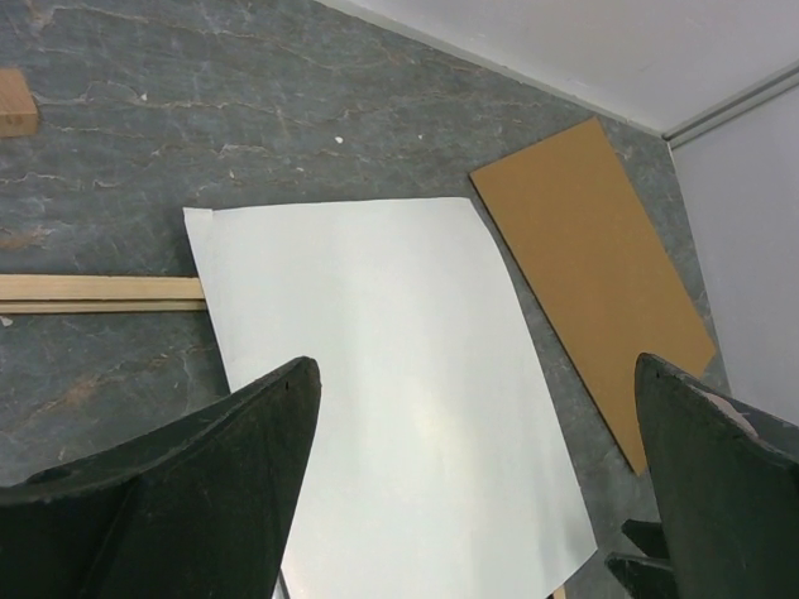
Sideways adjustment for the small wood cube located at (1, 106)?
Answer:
28.3 centimetres left.
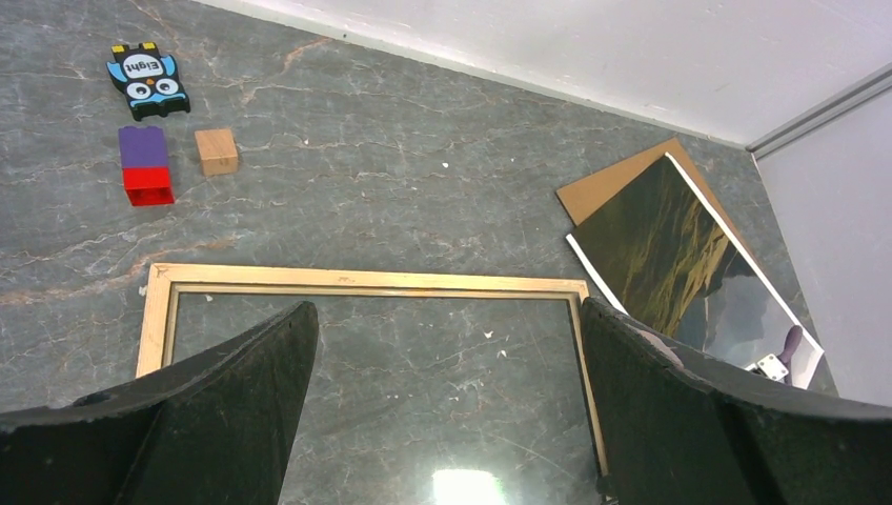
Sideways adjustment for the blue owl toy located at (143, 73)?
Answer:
27.8 centimetres left.
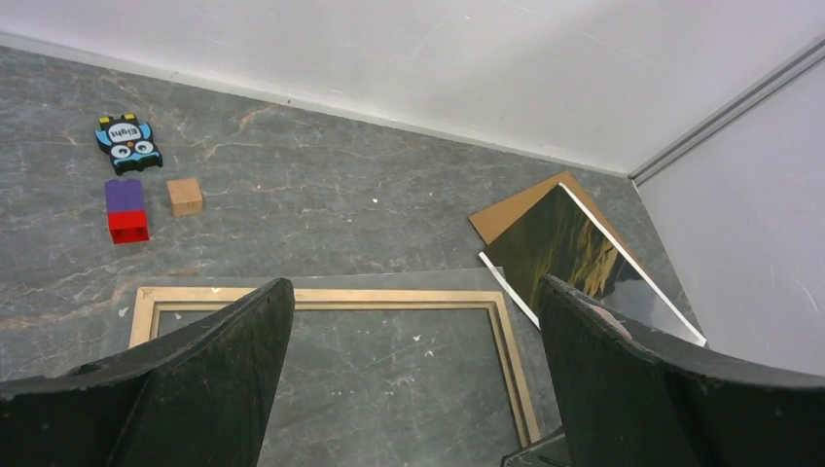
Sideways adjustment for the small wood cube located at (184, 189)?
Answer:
25.6 centimetres left.
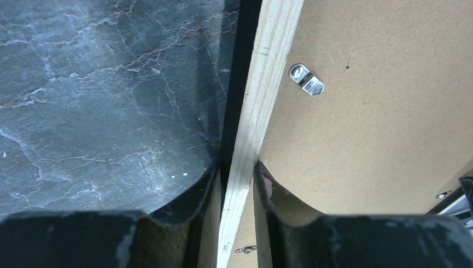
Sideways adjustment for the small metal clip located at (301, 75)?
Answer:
3.2 centimetres right.
